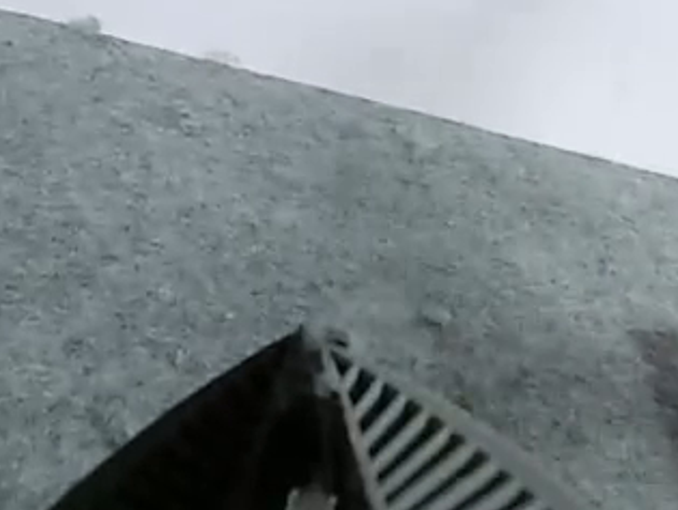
3D dist the surface at (72,151) to the surface at (560,465): 21 centimetres
3D dist the surface at (59,57) to the surface at (65,3): 3 centimetres
3D dist the surface at (20,119) to the surface at (209,61): 11 centimetres
sensor-to-surface at (20,119) distance: 37 centimetres
